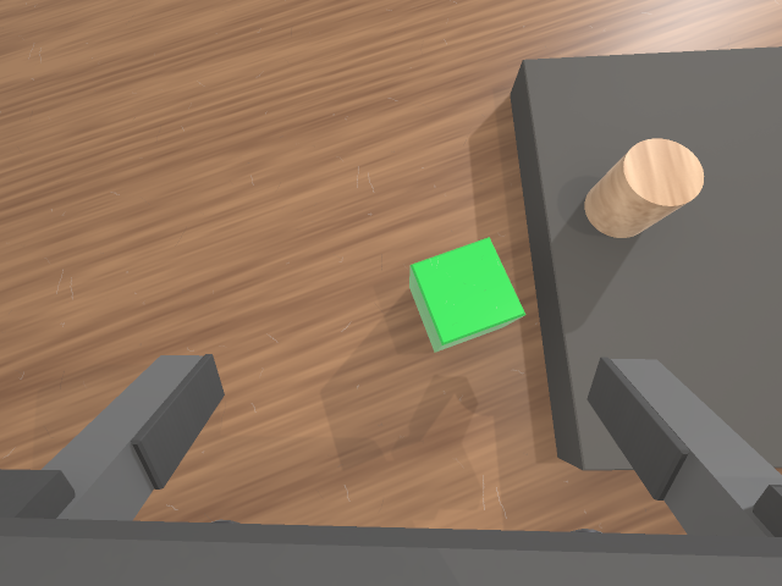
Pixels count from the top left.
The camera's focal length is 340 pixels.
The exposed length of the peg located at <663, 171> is 0.027 meters.
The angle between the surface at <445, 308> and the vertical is 90 degrees.
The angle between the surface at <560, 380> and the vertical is 0 degrees.
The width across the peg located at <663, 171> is 0.027 meters.
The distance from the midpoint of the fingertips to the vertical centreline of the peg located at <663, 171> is 0.114 meters.
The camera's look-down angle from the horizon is 75 degrees.
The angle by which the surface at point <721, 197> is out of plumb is 90 degrees.
